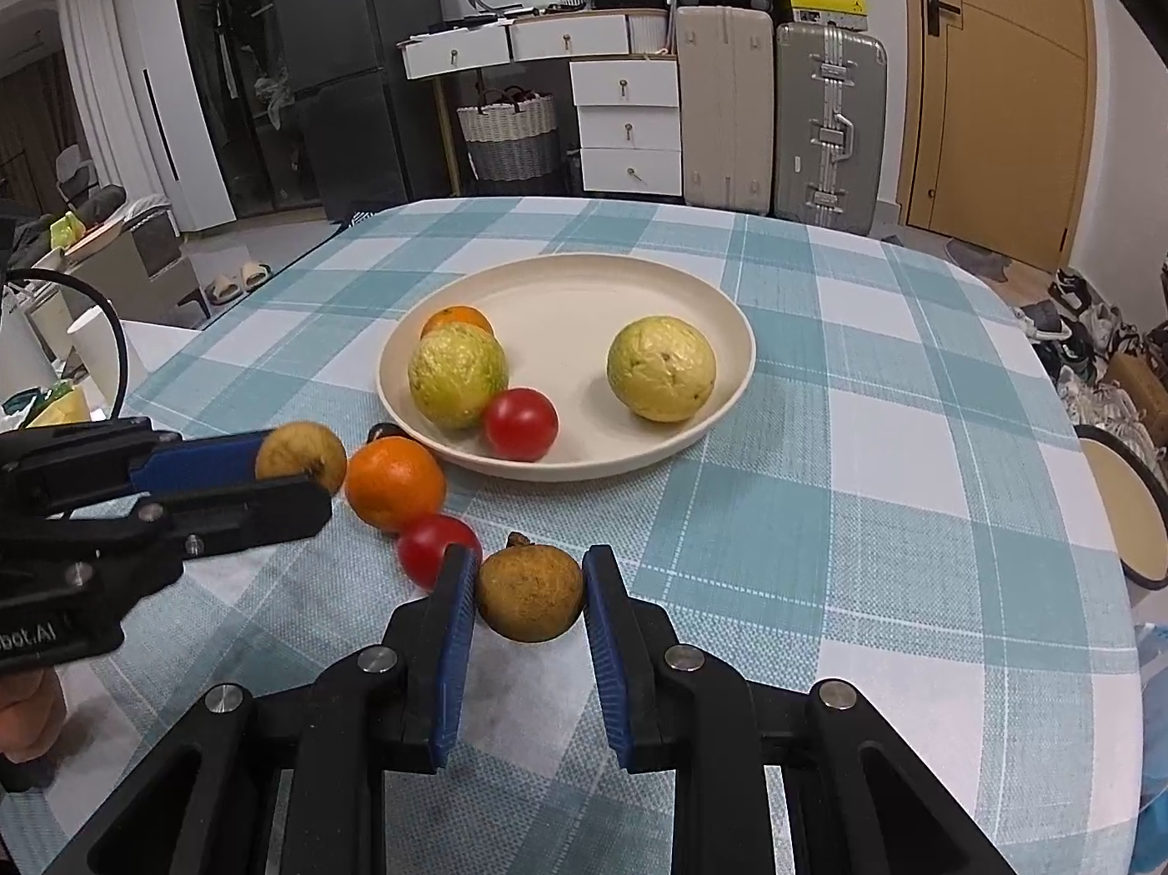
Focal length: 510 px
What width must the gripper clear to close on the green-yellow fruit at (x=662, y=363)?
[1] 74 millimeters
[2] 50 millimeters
2
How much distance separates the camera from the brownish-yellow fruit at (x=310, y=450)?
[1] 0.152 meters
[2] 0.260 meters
1
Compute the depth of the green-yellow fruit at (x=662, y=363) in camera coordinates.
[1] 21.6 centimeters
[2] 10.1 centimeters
1
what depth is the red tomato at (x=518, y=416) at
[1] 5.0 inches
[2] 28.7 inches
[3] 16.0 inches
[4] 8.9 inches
4
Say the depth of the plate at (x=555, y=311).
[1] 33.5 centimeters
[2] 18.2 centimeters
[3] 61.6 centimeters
1
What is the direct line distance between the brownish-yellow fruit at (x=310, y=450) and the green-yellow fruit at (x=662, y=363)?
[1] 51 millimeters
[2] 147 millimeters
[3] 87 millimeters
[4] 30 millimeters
2
